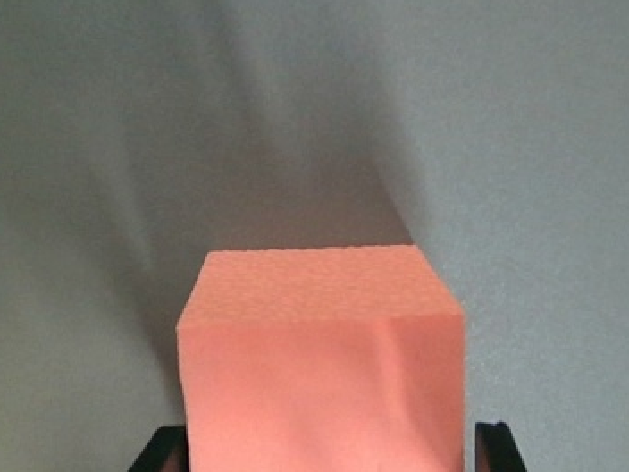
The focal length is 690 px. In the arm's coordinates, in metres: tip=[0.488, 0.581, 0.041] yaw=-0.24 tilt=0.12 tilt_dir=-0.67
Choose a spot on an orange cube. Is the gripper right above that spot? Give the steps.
Orange cube: pixel (322, 415)
Spot straight below the gripper: (333, 447)
Error right in the picture ≈ -0.003 m
Error up in the picture ≈ 0.019 m
Picture right, in the arm's axes = (cos(yaw), sin(yaw)) = (cos(-0.24), sin(-0.24)) = (0.971, -0.238)
Picture up, in the arm's axes = (-sin(yaw), cos(yaw)) = (0.238, 0.971)
Move = error right · picture right + error up · picture up = -0.003 · (0.971, -0.238) + 0.019 · (0.238, 0.971) = (0.002, 0.019) m
New position = tip + move = (0.488, 0.581) + (0.002, 0.019) = (0.490, 0.600) m
Distance to move = √(0.002² + 0.019²) = 0.019 m
Lined up (within 0.02 m)? 0.019 < 0.02, so yes
